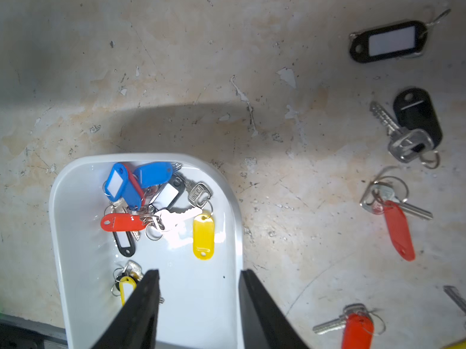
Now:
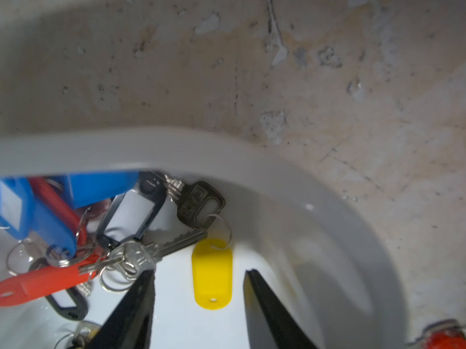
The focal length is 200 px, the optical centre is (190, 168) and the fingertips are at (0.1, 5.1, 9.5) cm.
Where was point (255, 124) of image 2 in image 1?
[242, 162]
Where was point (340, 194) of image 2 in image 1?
[284, 205]
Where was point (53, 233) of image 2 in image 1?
[131, 198]
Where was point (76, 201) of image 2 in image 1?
[143, 184]
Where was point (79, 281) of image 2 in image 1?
[138, 225]
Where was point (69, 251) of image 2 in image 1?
[137, 207]
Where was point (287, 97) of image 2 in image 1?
[257, 152]
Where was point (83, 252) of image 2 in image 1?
[143, 209]
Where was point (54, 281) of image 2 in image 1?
[127, 222]
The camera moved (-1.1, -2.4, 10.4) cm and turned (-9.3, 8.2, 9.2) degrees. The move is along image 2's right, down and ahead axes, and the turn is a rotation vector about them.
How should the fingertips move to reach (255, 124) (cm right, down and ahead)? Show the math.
In image 1: (242, 162)
Lens distortion: small
Without the rotation = (242, 162) rotated by (9.3, -8.2, -9.2) degrees = (209, 124)
Disparity in x = 209 - 255 = -46 px
Pixels from centre = 209 - 190 = 19 px
Depth = (focal length * move right - pixels from centre * move ahead) / disparity = (200 * (-1.1) - 19 * 10.4) / (-46) = (-220 - 197.6) / (-46) = -417.6 / (-46) = 9.1 cm
Right of the camera ~ 3.0 cm
Down from the camera ~ -1.8 cm
Offset = (right, down, depth) - fingertips = (3.0, -1.8, 9.1) - (0.1, 5.1, 9.5) = (2.9, -6.9, -0.4) cm
Would closing now pinch that exact spot? no
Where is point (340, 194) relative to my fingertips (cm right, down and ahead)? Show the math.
In image 1: (284, 205)
Lens distortion: small
Without the rotation = (284, 205) rotated by (9.3, -8.2, -9.2) degrees = (252, 159)
Disparity in x = 252 - 340 = -88 px
Pixels from centre = 252 - 190 = 62 px
Depth = (focal length * move right - pixels from centre * move ahead) / disparity = (200 * (-1.1) - 62 * 10.4) / (-88) = (-220 - 644.8) / (-88) = -864.8 / (-88) = 9.8 cm
Right of the camera = (x - centre x) * depth / focal length = (340 - 190) * 9.8 / 200 = 7.3 cm
Down from the camera = (y - centre y) * depth / focal length = (194 - 168) * 9.8 / 200 = 1.3 cm
Offset = (right, down, depth) - fingertips = (7.3, 1.3, 9.8) - (0.1, 5.1, 9.5) = (7.2, -3.8, 0.3) cm
Would closing now pinch that exact spot? no
